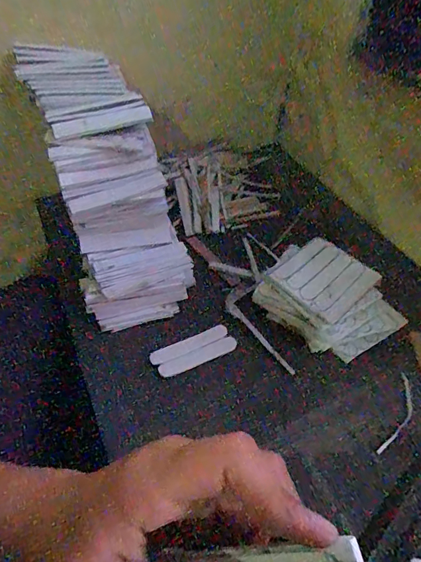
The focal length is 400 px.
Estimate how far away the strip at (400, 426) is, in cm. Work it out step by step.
Edge pixels: (404, 374), (377, 455)
True span ≈ 8.5 cm
Span in the image = √((404 - 377)² + (455 - 374)²) = 85 px
Depth = focal length × true span / span in the image = 400 × 8.5 / 85 = 40.0 cm
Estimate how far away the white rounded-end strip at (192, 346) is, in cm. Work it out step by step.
Edge pixels: (150, 361), (227, 329)
True span ≈ 9.2 cm
Span in the image = √((227 - 150)² + (361 - 329)²) = 83 px
Depth = focal length × true span / span in the image = 400 × 9.2 / 83 = 44.3 cm
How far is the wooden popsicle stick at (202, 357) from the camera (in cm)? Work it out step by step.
Edge pixels: (159, 374), (236, 341)
True span ≈ 9.1 cm
Span in the image = √((236 - 159)² + (374 - 341)²) = 84 px
Depth = focal length × true span / span in the image = 400 × 9.1 / 84 = 43.3 cm
